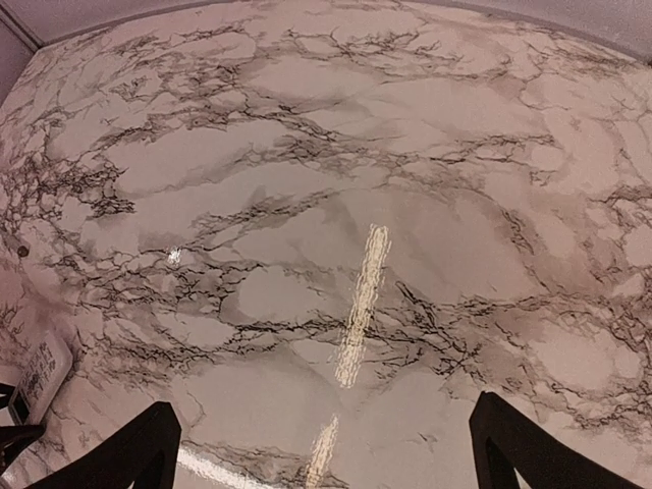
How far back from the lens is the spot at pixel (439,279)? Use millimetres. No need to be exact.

246 millimetres

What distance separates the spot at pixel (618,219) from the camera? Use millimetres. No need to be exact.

230 millimetres

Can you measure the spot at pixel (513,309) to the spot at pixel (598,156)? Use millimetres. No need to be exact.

176 millimetres

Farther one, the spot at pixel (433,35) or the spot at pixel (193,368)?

The spot at pixel (433,35)

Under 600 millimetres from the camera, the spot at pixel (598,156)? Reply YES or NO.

YES

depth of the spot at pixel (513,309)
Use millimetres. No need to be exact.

229 millimetres

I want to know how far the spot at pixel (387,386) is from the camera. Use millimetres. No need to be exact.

230 millimetres

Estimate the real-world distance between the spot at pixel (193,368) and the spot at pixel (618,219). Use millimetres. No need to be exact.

385 millimetres

